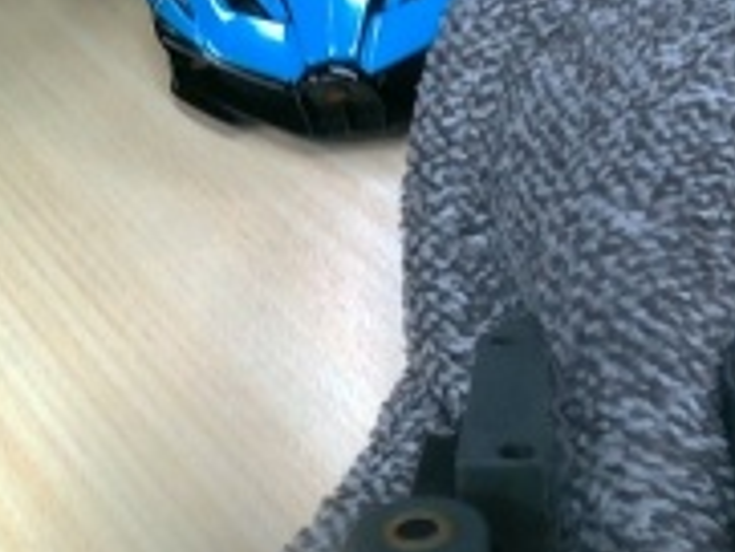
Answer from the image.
Of the point at [546, 310] and the point at [71, 497], the camera is closer to the point at [546, 310].
Of the point at [359, 326] and the point at [148, 144], the one in front from the camera's view is the point at [359, 326].
The distance from the camera to the point at [111, 168] is 6.7 inches.
The point at [375, 180] is at a depth of 6.1 inches.
